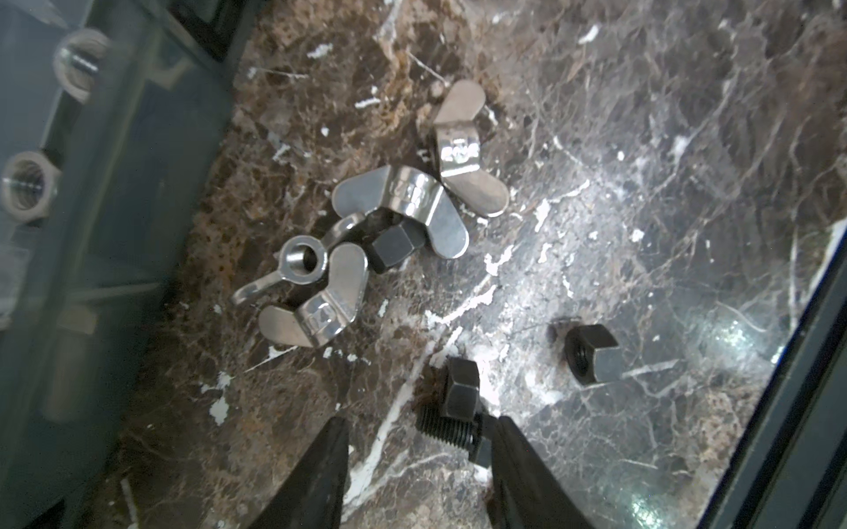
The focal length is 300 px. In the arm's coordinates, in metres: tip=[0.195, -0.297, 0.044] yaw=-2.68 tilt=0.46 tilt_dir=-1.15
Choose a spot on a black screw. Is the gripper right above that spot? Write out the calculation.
Black screw: pixel (448, 430)
Going straight down, the gripper lands at: (416, 387)
Error right in the picture ≈ 0.012 m
Error up in the picture ≈ -0.012 m
Picture right, in the arm's axes = (cos(yaw), sin(yaw)) = (cos(-2.68), sin(-2.68)) = (-0.895, -0.445)
Picture up, in the arm's axes = (-sin(yaw), cos(yaw)) = (0.445, -0.895)
Move = error right × picture right + error up × picture up = 0.012 × (-0.895, -0.445) + (-0.012) × (0.445, -0.895) = (-0.016, 0.005) m
Target = tip + move = (0.195, -0.297) + (-0.016, 0.005) = (0.179, -0.292) m
Length of the move = √((-0.016)² + 0.005²) = 0.017 m
Lined up (within 0.02 m)? 0.017 < 0.02, so yes
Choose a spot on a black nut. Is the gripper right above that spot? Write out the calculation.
Black nut: pixel (592, 349)
Going straight down, the gripper lands at: (416, 387)
Error right in the picture ≈ 0.067 m
Error up in the picture ≈ 0.019 m
Picture right, in the arm's axes = (cos(yaw), sin(yaw)) = (cos(-2.68), sin(-2.68)) = (-0.895, -0.445)
Picture up, in the arm's axes = (-sin(yaw), cos(yaw)) = (0.445, -0.895)
Move = error right × picture right + error up × picture up = 0.067 × (-0.895, -0.445) + 0.019 × (0.445, -0.895) = (-0.052, -0.047) m
Target = tip + move = (0.195, -0.297) + (-0.052, -0.047) = (0.143, -0.344) m
Length of the move = √((-0.052)² + (-0.047)²) = 0.070 m
Lined up (within 0.02 m)? 0.070 ≥ 0.02, so no
